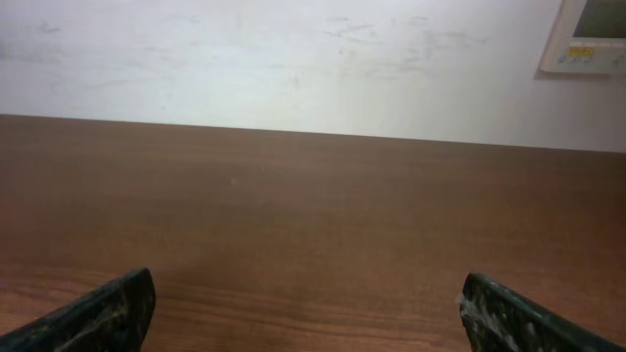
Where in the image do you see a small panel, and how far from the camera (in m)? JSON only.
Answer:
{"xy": [587, 35], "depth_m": 0.491}

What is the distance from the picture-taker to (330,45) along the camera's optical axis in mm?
545

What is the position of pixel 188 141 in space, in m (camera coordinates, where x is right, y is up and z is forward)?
(-0.224, 0.061, 0.581)

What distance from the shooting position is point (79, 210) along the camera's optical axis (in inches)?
15.54

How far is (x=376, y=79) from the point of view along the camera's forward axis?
0.566 metres

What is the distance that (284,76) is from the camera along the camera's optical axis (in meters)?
0.578

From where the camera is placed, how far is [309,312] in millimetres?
280

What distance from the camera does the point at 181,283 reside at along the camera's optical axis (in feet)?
0.992

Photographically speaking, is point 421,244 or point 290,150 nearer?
point 421,244

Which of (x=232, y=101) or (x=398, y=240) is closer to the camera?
(x=398, y=240)

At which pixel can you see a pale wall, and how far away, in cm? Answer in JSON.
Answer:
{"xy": [292, 59], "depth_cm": 56.2}

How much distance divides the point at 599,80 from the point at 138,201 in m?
0.748

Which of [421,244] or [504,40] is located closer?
[421,244]

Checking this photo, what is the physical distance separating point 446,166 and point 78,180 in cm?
56.5

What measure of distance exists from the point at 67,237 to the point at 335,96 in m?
0.450

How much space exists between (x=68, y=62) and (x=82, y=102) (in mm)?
78

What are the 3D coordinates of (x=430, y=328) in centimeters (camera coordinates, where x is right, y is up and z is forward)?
(10.3, -13.1, 26.9)

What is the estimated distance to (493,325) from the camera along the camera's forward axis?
0.081 m

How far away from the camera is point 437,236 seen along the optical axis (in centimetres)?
37.4
